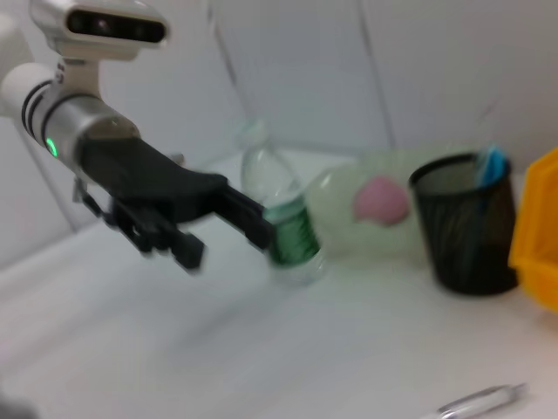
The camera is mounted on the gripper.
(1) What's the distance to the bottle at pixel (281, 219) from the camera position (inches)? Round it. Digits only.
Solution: 20
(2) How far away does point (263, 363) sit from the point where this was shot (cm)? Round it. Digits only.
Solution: 46
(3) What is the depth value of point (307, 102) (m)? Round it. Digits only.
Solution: 0.93
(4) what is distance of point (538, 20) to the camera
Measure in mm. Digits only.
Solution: 546
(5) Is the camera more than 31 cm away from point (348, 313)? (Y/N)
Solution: Y
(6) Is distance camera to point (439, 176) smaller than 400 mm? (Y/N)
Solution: N
